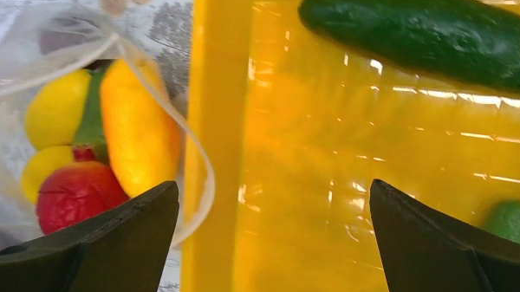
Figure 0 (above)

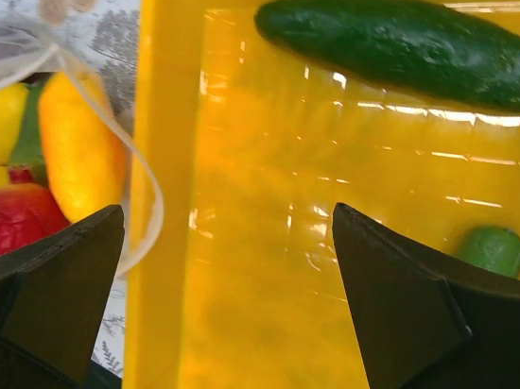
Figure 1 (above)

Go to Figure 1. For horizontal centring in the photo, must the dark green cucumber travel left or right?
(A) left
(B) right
(A)
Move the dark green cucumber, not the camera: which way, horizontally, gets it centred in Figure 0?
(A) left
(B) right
(A)
